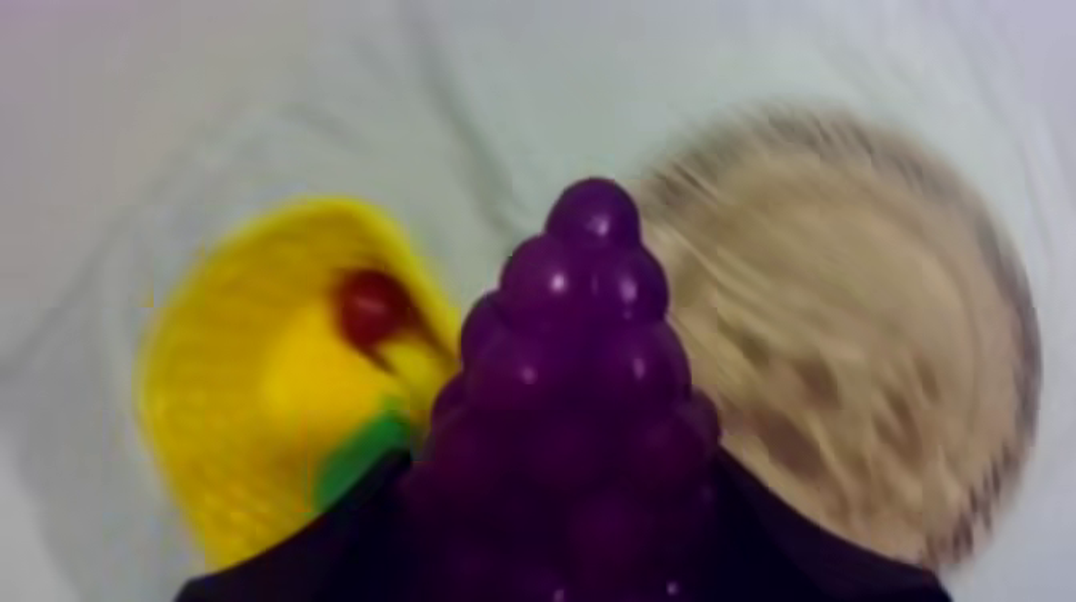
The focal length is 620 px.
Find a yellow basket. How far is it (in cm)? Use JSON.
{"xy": [263, 391], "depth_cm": 37.4}
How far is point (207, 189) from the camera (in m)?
0.45
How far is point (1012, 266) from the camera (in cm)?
32.5
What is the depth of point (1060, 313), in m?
0.31
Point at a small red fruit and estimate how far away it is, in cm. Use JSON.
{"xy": [372, 295], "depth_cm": 36.9}
